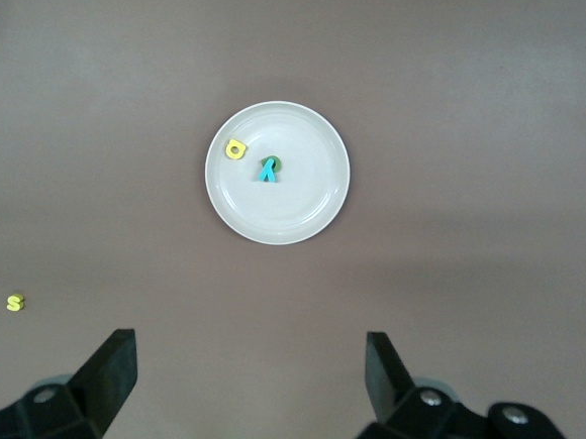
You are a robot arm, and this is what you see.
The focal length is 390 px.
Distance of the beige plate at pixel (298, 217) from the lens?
approximately 56.5 centimeters
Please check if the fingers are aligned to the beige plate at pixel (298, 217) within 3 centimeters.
nope
